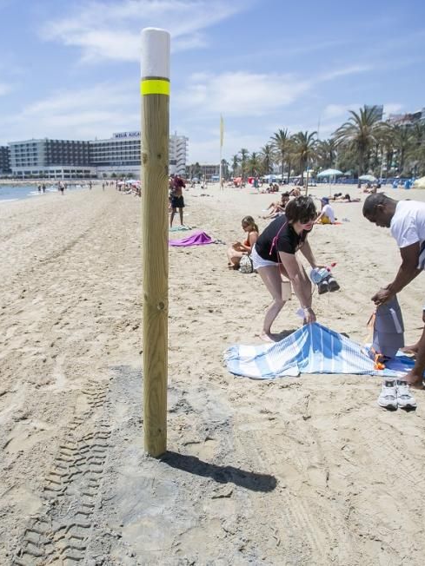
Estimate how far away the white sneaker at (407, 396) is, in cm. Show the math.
Edges: (404, 380), (406, 409)
Physical span parallel to the image plane ≈ 21.6 cm
Span in the image = √((406 - 404)² + (409 - 380)²) = 29 px
Focal length ≈ 400 px
Distance from the camera = focal length · physical span / span in the image = 400 · 21.6 / 29 = 297.9 cm
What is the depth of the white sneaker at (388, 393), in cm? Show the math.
Edges: (387, 380), (387, 409)
Physical span parallel to the image plane ≈ 21.8 cm
Span in the image = 409 - 380 = 29 px
Distance from the camera = focal length · physical span / span in the image = 400 · 21.8 / 29 = 300.7 cm
